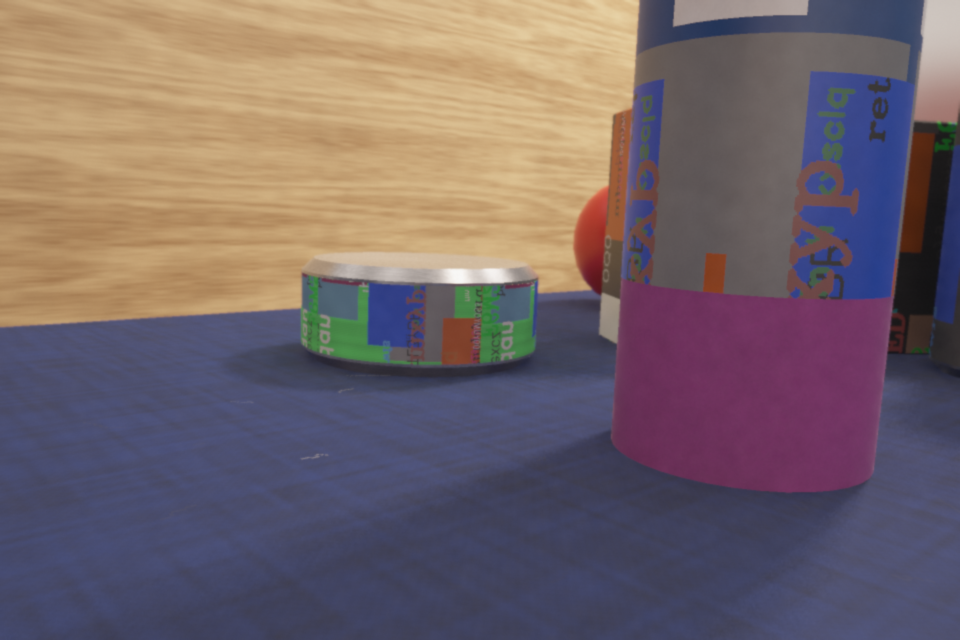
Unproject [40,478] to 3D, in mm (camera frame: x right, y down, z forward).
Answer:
(-85, 31, 157)

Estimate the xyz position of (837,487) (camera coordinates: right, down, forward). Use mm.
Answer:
(75, 35, 169)

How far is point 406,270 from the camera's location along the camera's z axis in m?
0.255

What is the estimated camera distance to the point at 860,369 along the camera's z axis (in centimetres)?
16.7

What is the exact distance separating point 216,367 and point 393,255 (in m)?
0.081

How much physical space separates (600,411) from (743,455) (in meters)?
0.063

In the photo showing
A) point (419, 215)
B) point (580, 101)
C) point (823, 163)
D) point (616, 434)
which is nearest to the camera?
point (823, 163)

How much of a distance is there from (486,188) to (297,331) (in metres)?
0.607

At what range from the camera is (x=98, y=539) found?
0.131 m

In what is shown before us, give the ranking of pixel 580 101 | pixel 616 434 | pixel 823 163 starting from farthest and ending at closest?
pixel 580 101, pixel 616 434, pixel 823 163

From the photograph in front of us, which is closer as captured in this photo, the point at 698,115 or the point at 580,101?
the point at 698,115

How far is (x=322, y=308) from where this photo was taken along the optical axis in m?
0.266

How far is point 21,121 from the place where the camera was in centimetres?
60.2

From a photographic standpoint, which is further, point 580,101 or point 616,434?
point 580,101

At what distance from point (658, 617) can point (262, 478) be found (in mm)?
85

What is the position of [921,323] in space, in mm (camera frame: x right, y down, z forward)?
(186, 1, 341)

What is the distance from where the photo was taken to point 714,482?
16.9 cm

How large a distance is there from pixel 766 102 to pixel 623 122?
7.09 inches

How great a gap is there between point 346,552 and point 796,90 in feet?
0.387

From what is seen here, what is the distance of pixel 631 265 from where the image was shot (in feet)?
0.601

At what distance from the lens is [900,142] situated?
0.163 m

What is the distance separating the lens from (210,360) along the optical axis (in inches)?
10.77
